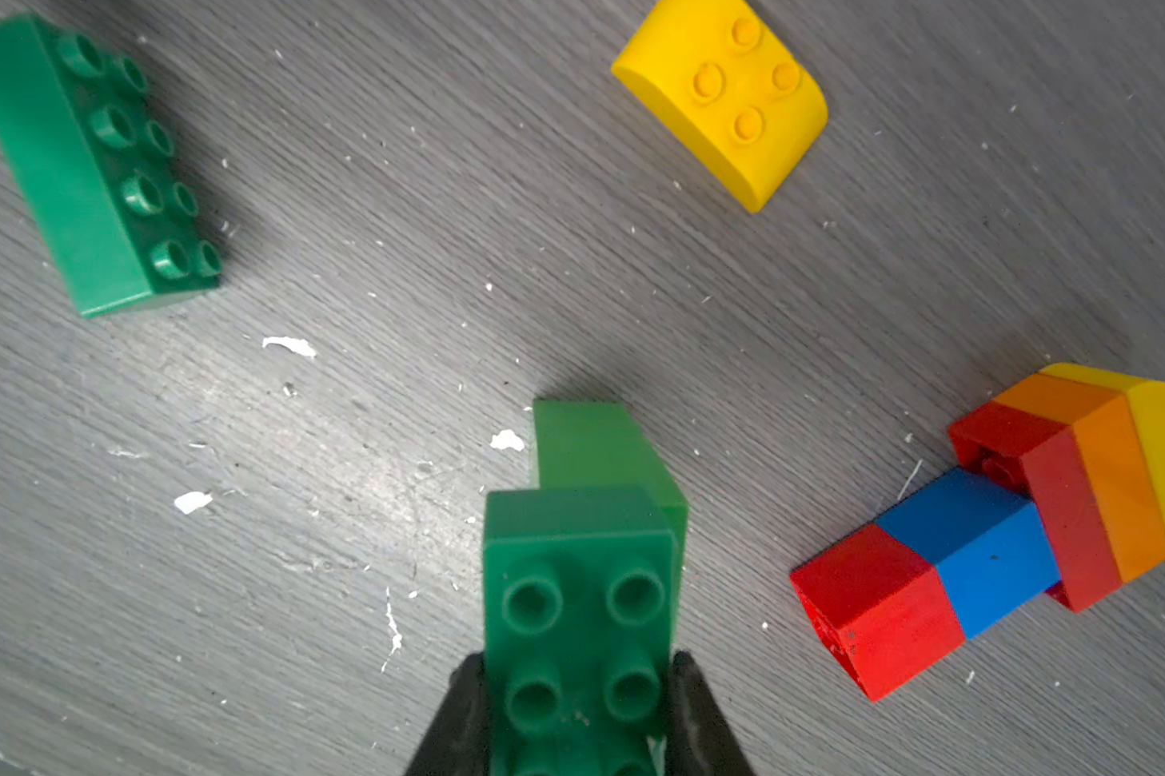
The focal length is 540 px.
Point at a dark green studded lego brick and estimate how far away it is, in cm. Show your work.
Pixel: (576, 546)
Edges: (484, 666), (668, 666)
Apparent size = 668 - 484 = 184 px
Actual size: about 2.8 cm
Depth = focal length * actual size / apparent size = 540 * 2.8 / 184 = 8.2 cm
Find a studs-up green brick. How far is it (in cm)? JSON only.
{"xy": [59, 93], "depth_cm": 12.4}
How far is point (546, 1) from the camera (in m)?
0.160
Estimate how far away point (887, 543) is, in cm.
18.8
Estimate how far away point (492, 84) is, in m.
0.162
